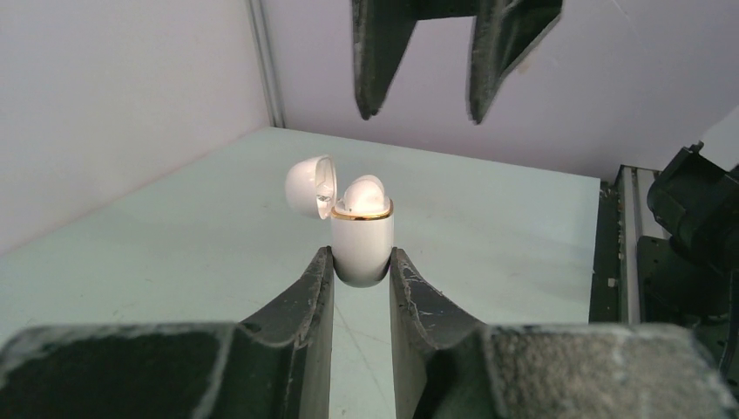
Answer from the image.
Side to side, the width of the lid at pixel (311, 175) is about 1.9 centimetres.
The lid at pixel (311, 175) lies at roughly 12.8 centimetres from the camera.
